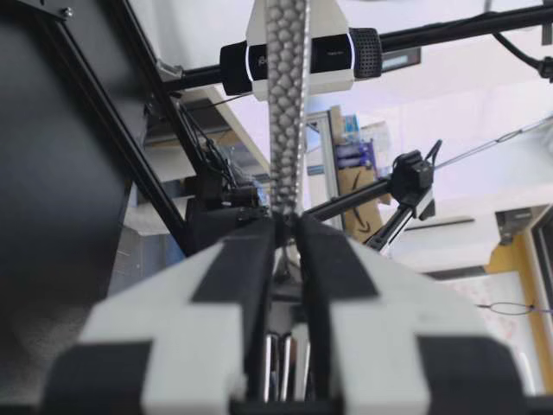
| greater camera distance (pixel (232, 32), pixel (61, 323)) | Pixel (232, 32). |
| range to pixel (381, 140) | 227.1 cm. |
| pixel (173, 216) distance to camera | 70.8 cm. |
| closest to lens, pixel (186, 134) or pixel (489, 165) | Pixel (186, 134). |
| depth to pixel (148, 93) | 71.2 cm. |
